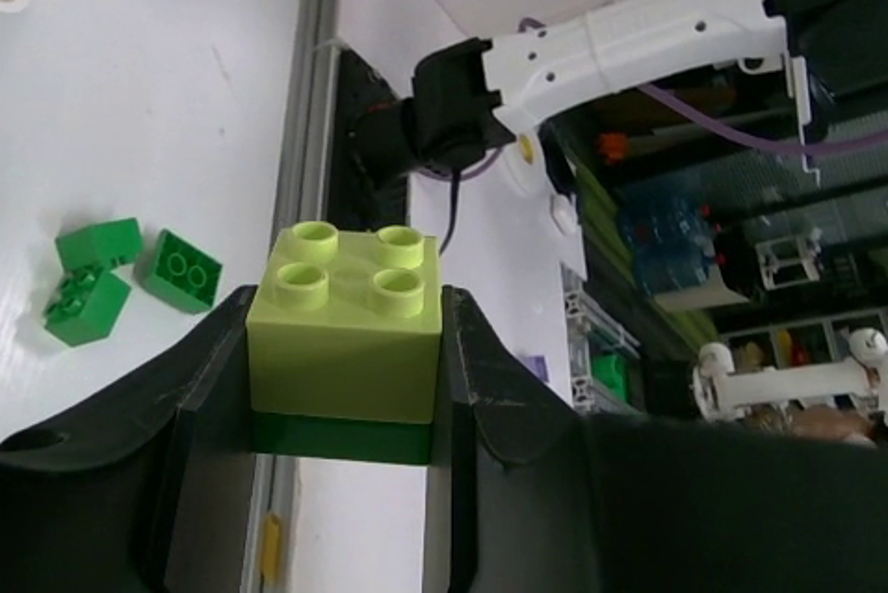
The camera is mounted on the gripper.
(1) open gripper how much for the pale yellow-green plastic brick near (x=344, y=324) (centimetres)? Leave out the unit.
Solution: 3.2
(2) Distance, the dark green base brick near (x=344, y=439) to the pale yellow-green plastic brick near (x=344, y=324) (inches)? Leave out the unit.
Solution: 0.9
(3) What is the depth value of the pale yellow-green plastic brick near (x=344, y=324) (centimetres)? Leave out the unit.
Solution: 11.8
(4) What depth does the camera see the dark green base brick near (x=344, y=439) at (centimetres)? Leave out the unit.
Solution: 12.7
